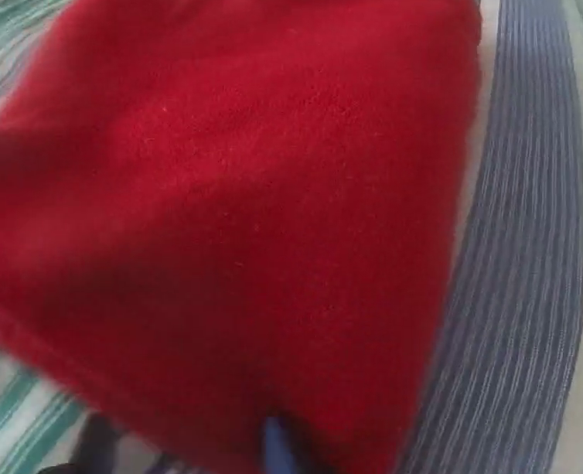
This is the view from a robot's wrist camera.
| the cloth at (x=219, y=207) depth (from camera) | 0.118 m. |
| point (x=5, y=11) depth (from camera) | 0.280 m. |
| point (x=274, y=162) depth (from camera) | 0.128 m. |
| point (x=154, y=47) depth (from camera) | 0.179 m. |
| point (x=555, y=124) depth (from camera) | 0.193 m. |
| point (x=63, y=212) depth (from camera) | 0.120 m. |
